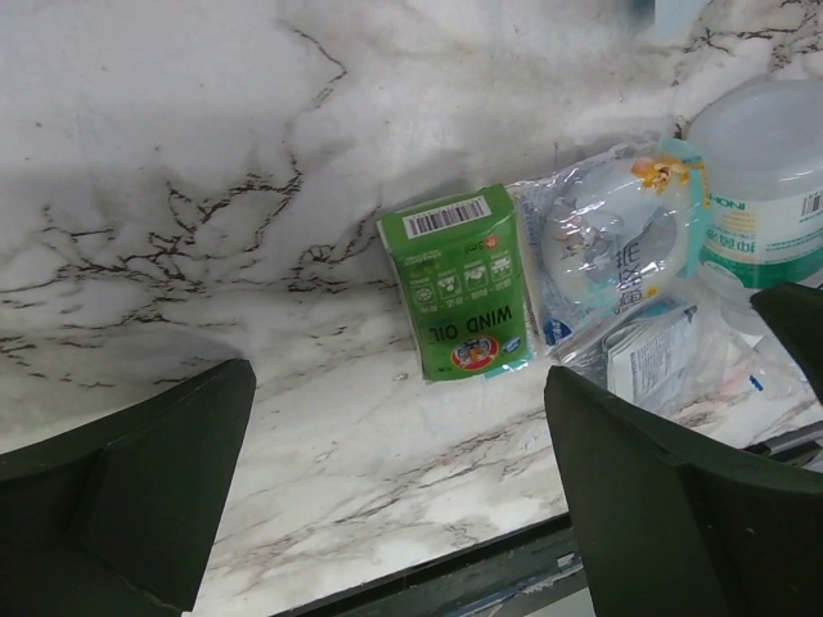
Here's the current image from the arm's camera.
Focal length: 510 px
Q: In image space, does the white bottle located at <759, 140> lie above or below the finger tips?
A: The white bottle located at <759, 140> appears above the finger tips in the image.
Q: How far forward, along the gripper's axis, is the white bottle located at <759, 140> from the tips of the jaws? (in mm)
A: Along where the gripper points, the separation between its tips and the white bottle located at <759, 140> is 56 mm.
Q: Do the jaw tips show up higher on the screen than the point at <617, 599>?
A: Yes.
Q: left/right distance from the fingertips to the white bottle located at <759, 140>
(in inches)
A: The side-to-side move that centers the gripper on the white bottle located at <759, 140> is 4.4 in to the right.
